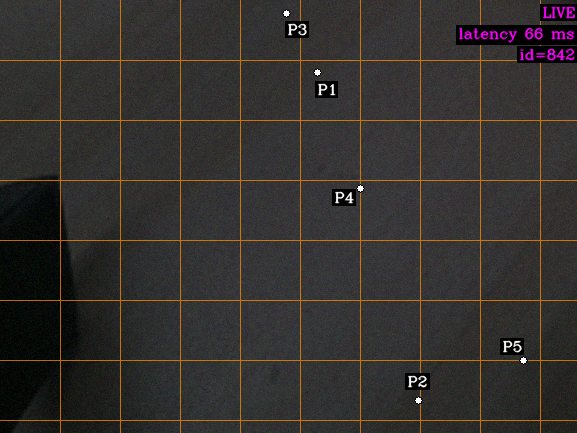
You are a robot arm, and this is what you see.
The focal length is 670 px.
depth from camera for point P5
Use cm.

9.6 cm

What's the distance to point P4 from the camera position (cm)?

10.6 cm

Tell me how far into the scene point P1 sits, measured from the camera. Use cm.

11.5 cm

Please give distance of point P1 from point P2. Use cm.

5.6 cm

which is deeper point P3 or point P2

Point P3

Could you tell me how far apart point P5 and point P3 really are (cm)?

7.1 cm

